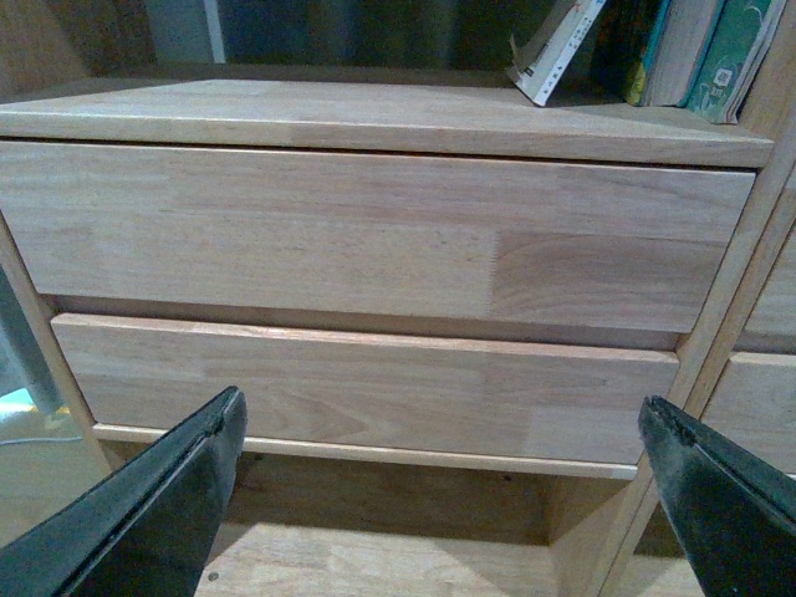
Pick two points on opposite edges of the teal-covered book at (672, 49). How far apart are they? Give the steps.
Actual size ≈ 3.5 cm
Edge pixels: (656, 44), (698, 58)
Apparent size = √((698 - 656)² + (58 - 44)²) = 44 px
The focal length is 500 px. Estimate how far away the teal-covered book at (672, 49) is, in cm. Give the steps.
Depth = focal length · actual size / apparent size = 500 · 3.5 / 44 = 39.8 cm
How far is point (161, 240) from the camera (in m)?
0.391
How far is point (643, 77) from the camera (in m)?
0.397
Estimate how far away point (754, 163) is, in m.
0.324
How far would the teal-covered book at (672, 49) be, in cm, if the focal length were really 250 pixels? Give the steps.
Depth = focal length · actual size / apparent size = 250 · 3.5 / 44 = 19.9 cm
